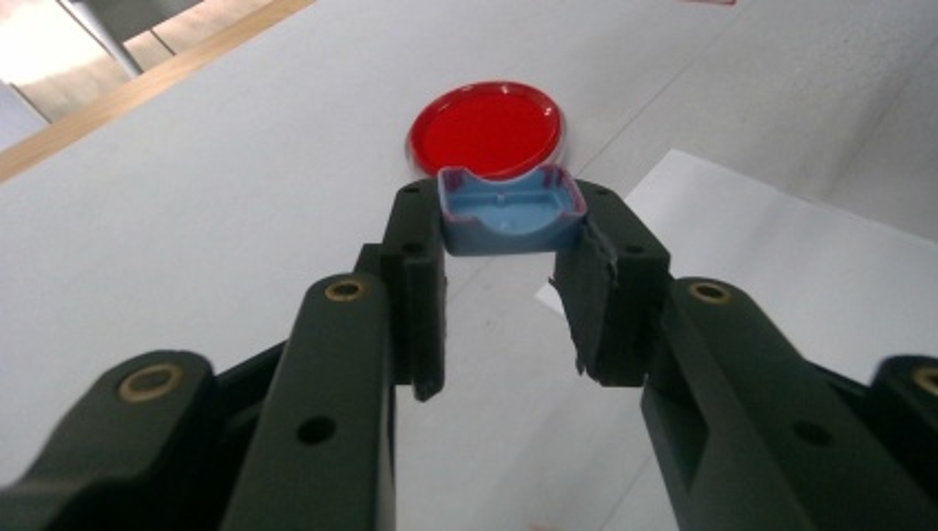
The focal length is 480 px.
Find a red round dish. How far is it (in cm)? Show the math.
Location: (490, 127)
Opposite edges: (410, 131), (560, 131)
Apparent size = 560 − 410 = 150 px
Physical size ≈ 7.4 cm
Depth = focal length × physical size / apparent size = 480 × 7.4 / 150 = 23.7 cm
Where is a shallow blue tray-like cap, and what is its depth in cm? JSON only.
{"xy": [505, 226], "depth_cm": 8.0}
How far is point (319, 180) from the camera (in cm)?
25.6
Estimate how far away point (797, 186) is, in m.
0.202
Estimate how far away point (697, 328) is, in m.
0.064
